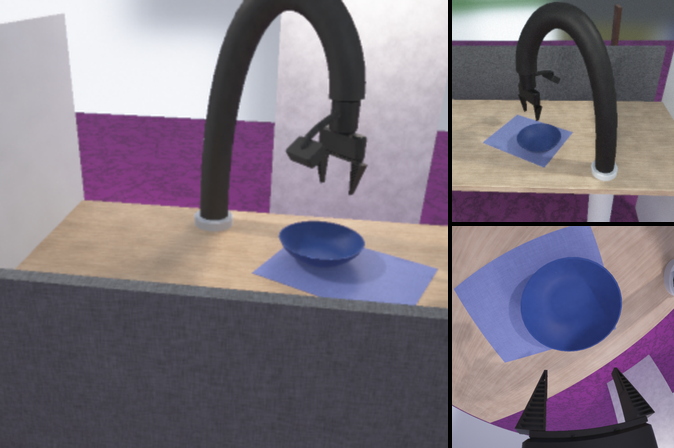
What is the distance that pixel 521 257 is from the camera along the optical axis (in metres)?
0.192

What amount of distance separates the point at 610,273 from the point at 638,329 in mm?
183

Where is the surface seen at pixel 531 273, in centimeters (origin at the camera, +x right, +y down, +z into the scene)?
(-5.3, -11.2, 21.0)

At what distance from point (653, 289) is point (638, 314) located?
0.226 feet

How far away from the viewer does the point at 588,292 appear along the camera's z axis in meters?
0.235

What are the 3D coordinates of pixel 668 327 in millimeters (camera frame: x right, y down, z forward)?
(1447, -123, 1416)

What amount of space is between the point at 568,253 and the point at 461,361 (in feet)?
1.364

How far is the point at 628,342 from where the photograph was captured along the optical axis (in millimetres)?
321

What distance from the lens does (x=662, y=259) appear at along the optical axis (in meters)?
0.197

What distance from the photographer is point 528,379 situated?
0.378 metres

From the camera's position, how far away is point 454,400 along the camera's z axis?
0.499m

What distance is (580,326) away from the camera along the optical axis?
0.270 meters

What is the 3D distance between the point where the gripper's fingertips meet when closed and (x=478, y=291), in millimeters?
240

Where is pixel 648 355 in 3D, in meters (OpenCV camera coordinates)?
(1.258, 0.261, 1.652)

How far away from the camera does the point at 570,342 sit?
26.7 cm

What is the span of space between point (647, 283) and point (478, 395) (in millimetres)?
683

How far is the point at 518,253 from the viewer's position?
0.186 metres

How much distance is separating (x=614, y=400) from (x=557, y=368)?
1.718 m

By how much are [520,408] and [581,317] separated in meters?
0.483
